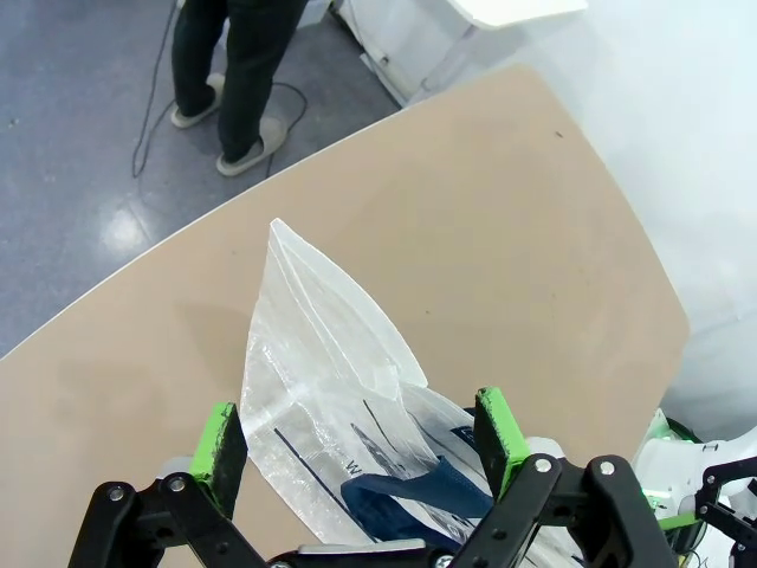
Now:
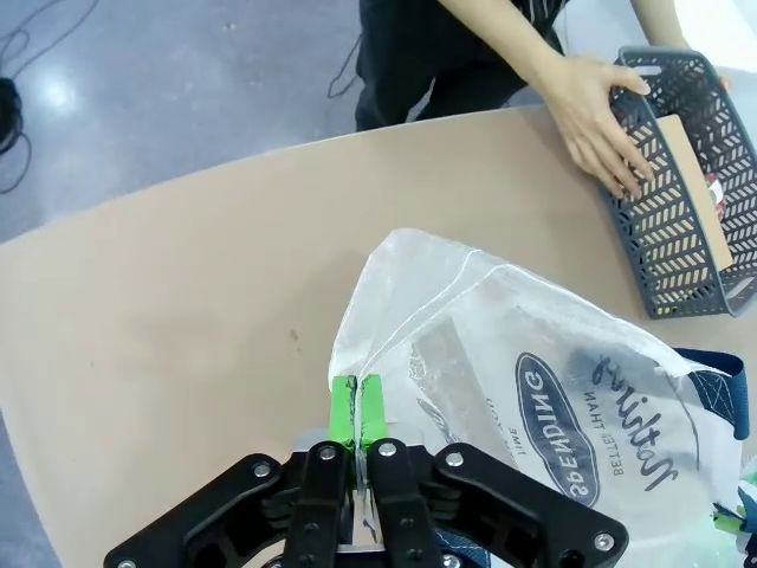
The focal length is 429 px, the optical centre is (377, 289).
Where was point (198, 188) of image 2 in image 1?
out of view
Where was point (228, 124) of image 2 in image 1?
[34, 231]
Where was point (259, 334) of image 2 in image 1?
[60, 544]
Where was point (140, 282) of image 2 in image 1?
out of view
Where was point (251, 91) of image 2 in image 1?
[46, 188]
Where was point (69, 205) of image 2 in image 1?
out of view
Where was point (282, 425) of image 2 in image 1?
out of view
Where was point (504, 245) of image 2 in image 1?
[248, 379]
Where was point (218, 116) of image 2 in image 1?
[22, 226]
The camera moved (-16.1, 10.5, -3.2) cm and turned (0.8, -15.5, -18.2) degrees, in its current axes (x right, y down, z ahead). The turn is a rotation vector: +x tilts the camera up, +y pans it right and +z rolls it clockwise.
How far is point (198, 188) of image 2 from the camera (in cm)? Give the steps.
Match in image 1: out of view, so can't triangulate
Depth ≈ 36.6 cm
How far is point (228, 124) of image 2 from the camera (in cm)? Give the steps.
Match in image 1: (34, 231)
Lens distortion: too large to triangulate
Depth ≈ 130.1 cm
